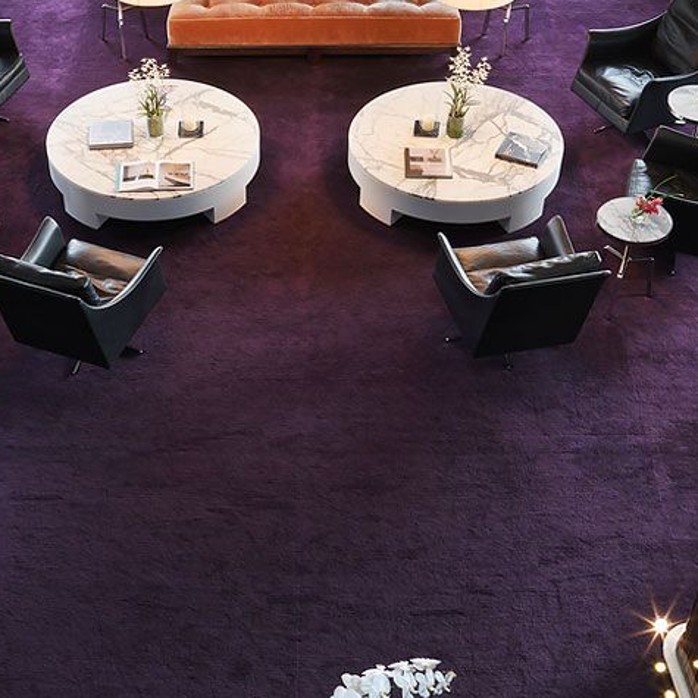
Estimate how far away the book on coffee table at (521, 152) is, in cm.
826.6
